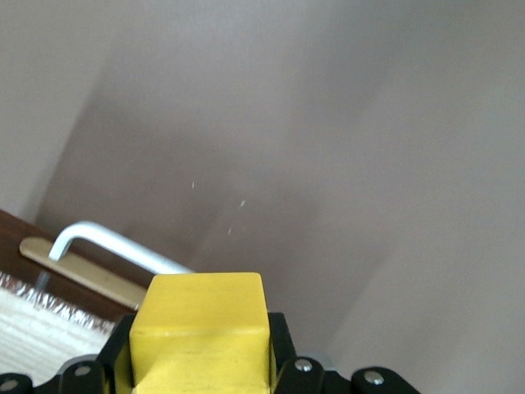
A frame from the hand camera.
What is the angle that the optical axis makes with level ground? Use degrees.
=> 76
